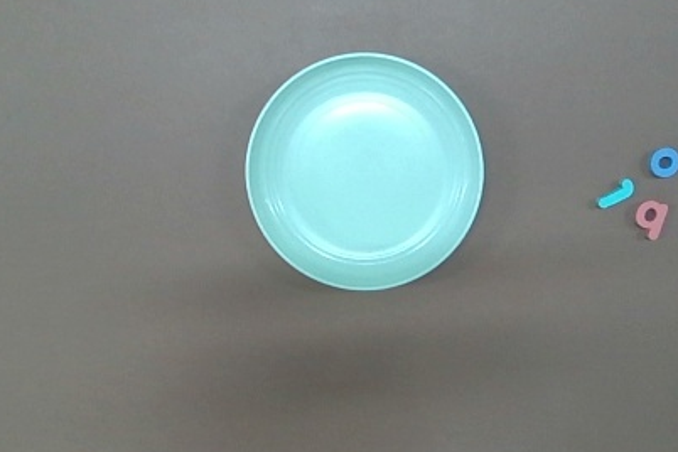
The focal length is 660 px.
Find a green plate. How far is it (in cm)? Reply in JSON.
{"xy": [366, 161], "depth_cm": 56.1}
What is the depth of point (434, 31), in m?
0.545
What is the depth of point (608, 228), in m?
0.568
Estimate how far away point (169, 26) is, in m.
0.552
